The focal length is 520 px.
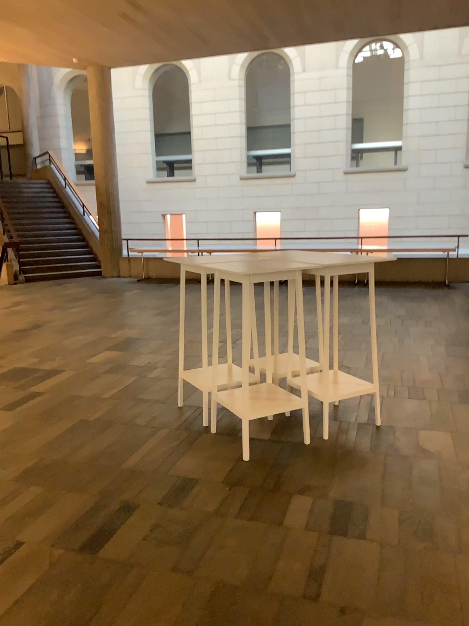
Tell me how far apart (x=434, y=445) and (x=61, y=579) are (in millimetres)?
2315

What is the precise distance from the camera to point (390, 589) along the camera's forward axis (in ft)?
6.83

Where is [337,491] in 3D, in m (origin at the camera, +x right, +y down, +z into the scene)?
(0.56, 1.00, 2.81)

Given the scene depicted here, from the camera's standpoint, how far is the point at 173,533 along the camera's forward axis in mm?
2475

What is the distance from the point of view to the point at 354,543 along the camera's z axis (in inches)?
93.3

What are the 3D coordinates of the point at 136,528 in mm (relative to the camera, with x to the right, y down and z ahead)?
(-468, 1075, 2514)

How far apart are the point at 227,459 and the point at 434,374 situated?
2278 mm

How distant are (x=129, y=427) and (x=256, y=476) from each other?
111 cm

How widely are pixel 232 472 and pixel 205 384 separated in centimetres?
73

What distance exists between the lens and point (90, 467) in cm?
313

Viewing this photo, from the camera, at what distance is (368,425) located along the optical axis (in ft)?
11.9

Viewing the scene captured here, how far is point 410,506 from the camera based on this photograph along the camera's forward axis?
2.64 metres

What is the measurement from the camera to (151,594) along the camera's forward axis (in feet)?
6.82

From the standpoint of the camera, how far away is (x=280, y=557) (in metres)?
2.28

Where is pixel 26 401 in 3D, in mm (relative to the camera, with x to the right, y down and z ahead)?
(-1678, 770, 4215)

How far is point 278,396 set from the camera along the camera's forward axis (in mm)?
3457

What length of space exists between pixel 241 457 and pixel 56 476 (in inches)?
43.2
